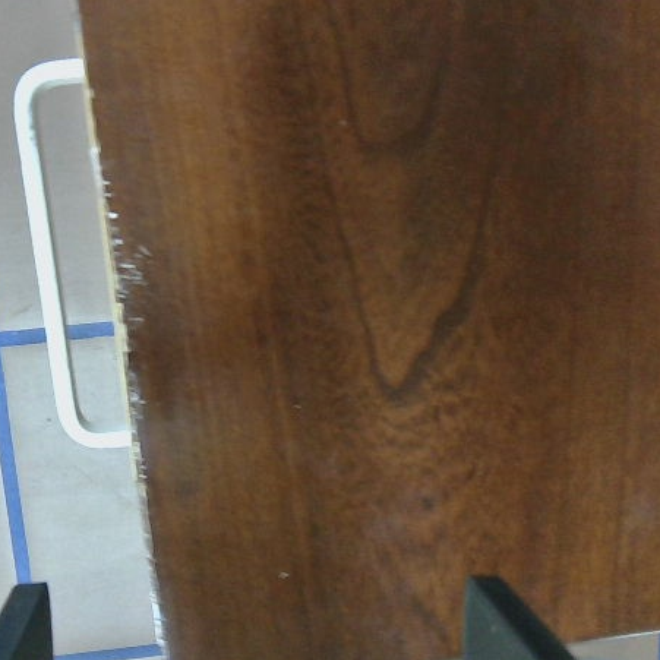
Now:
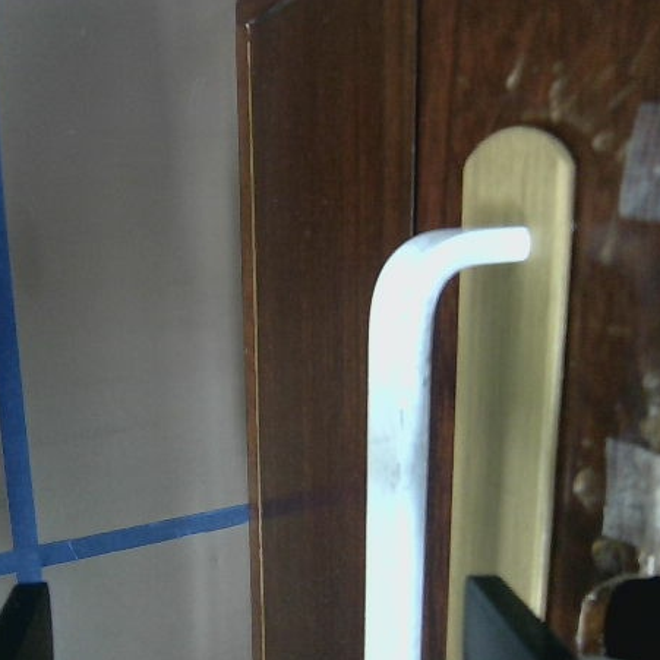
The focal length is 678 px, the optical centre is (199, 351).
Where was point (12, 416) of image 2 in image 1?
out of view
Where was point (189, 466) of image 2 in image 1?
[93, 288]
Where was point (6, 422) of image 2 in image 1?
out of view
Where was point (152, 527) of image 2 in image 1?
[71, 328]
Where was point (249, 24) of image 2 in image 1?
out of view
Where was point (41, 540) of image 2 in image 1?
out of view
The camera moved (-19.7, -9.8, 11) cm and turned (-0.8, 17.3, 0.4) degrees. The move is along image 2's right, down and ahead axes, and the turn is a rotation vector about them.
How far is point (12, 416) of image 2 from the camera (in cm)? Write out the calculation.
In image 1: out of view, so can't triangulate
Estimated depth ≈ 26.9 cm
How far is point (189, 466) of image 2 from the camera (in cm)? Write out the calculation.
In image 1: (93, 288)
Lens distortion: small
With the camera's turn undone = (93, 288) rotated by (0.8, -17.3, -0.4) degrees = (-135, 273)
Shift in x = -135 − 189 = -324 px
Pixels from centre = -135 − 199 = -334 px
Depth = (focal length × move right − pixels from centre × move ahead) / shift = (678 × (-19.7) − (-334) × 11) / (-324) = (-13356.6 − (-3674)) / (-324) = -9682.6 / (-324) = 29.9 cm
